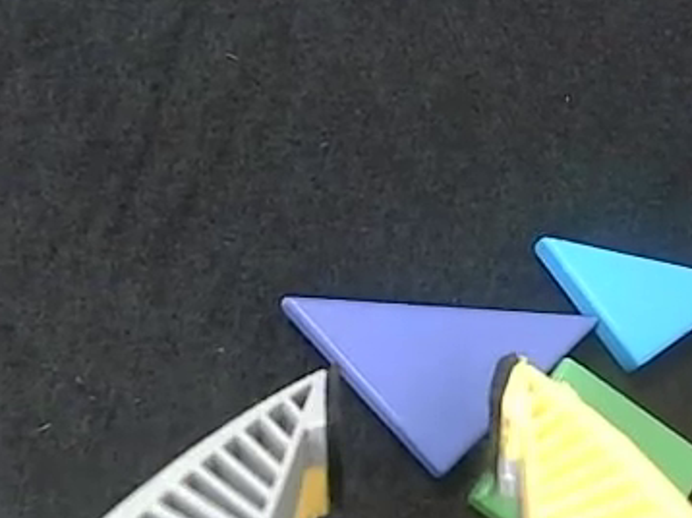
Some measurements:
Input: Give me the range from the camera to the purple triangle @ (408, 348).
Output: 17.7 cm.
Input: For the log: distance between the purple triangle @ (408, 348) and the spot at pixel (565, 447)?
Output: 6.3 cm.
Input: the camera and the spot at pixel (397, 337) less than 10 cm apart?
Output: No.
